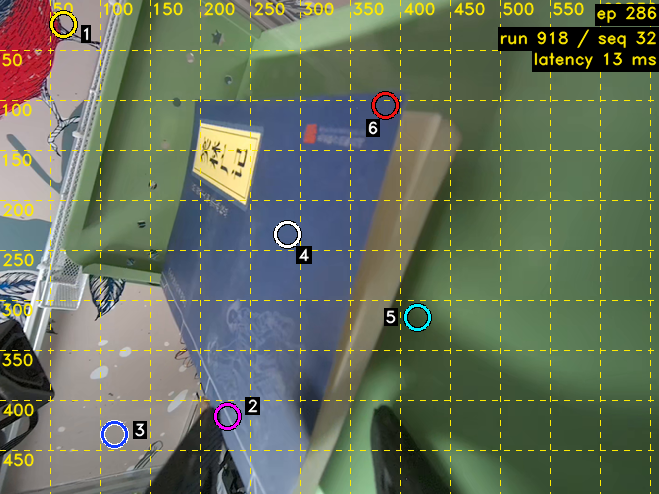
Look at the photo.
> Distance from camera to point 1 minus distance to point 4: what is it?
About 31.1 cm
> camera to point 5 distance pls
About 9.9 cm
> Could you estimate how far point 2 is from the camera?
About 13.0 cm
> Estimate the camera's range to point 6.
About 8.0 cm
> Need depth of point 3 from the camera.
About 68.3 cm
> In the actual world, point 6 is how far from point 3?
About 90.5 cm
